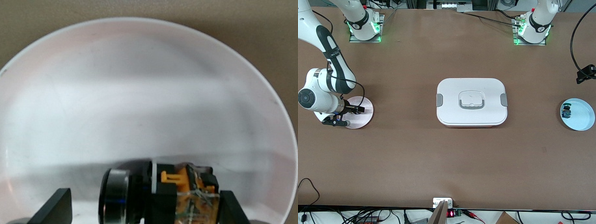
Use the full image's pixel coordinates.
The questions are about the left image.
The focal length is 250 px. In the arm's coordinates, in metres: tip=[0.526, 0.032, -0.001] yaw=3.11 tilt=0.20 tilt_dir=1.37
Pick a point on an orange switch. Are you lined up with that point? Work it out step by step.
Orange switch: pixel (162, 201)
Going straight down, the gripper lands at: (147, 196)
Gap right in the picture: about 0.011 m
Gap up in the picture: about 0.015 m
Picture right, in the arm's axes = (cos(yaw), sin(yaw)) = (cos(3.11), sin(3.11)) = (-1.000, 0.032)
Picture up, in the arm's axes = (-sin(yaw), cos(yaw)) = (-0.032, -1.000)
Move = gap right * picture right + gap up * picture up = 0.011 * (-1.000, 0.032) + 0.015 * (-0.032, -1.000) = (-0.011, -0.015) m
Goal = tip + move = (0.526, 0.032) + (-0.011, -0.015) = (0.515, 0.017) m
Length of the move = sqrt((-0.011)^2 + (-0.015)^2) = 0.019 m
Lined up (within 0.02 m)? 0.019 < 0.02, so yes
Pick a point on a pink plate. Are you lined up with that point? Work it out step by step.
Pink plate: pixel (130, 90)
Going straight down, the gripper lands at: (147, 196)
Gap right in the picture: about -0.007 m
Gap up in the picture: about 0.071 m
Picture right, in the arm's axes = (cos(yaw), sin(yaw)) = (cos(3.11), sin(3.11)) = (-1.000, 0.032)
Picture up, in the arm's axes = (-sin(yaw), cos(yaw)) = (-0.032, -1.000)
Move = gap right * picture right + gap up * picture up = -0.007 * (-1.000, 0.032) + 0.071 * (-0.032, -1.000) = (0.005, -0.071) m
Goal = tip + move = (0.526, 0.032) + (0.005, -0.071) = (0.531, -0.039) m
Length of the move = sqrt(0.005^2 + (-0.071)^2) = 0.071 m
Lined up (within 0.02 m)? 0.071 >= 0.02, so no
